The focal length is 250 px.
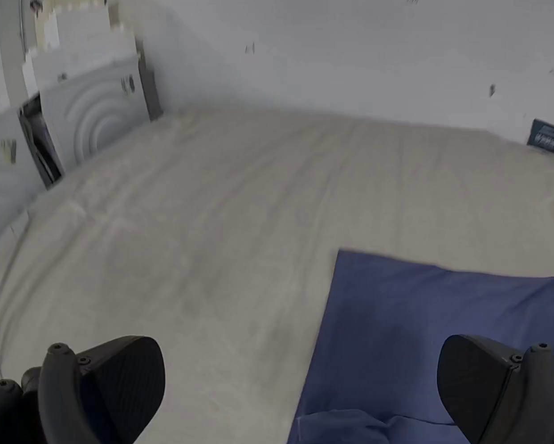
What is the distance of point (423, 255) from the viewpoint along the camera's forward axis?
12.41 inches

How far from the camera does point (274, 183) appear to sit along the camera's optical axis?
48.8 cm

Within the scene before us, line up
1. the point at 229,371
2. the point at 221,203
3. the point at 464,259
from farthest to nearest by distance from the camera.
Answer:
the point at 221,203
the point at 464,259
the point at 229,371

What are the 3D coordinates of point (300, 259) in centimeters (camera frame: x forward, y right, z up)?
(34.0, 3.1, -5.1)

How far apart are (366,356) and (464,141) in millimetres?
736

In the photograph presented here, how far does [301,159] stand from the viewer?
1.839 feet

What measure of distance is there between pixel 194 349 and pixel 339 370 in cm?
15.9

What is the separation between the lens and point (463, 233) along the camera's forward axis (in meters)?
0.334

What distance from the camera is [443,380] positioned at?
6.9cm

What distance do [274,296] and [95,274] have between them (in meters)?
0.302

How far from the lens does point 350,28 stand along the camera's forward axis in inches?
27.71

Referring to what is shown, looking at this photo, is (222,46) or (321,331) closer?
(321,331)

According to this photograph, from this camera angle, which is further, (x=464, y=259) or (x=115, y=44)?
(x=115, y=44)

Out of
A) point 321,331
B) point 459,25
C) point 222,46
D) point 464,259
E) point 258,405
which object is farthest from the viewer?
point 222,46

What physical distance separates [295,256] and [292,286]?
50mm

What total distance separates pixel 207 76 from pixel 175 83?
223mm

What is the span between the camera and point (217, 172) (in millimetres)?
549

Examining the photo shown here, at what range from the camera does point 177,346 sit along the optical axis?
259 millimetres

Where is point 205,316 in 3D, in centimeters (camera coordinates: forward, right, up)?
(28.6, -8.7, -11.4)

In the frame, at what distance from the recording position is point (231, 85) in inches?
40.85

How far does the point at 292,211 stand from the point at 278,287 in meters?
0.150

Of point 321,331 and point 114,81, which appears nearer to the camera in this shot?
point 321,331

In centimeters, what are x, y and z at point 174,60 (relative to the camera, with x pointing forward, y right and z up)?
(105.3, -54.3, 80.6)
